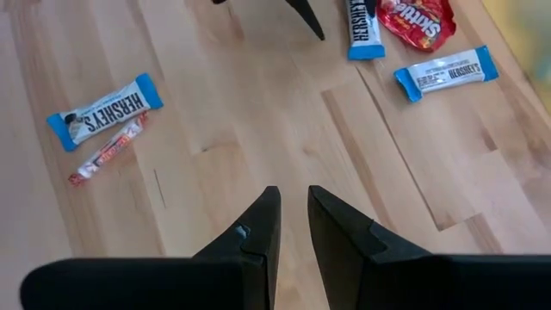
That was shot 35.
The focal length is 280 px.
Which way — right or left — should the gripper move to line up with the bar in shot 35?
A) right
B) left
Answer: B
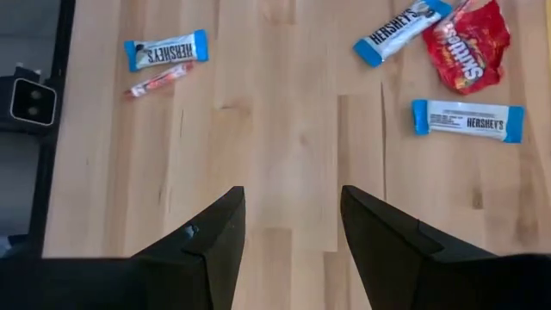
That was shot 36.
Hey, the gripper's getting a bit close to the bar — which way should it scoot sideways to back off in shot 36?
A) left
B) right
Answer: A
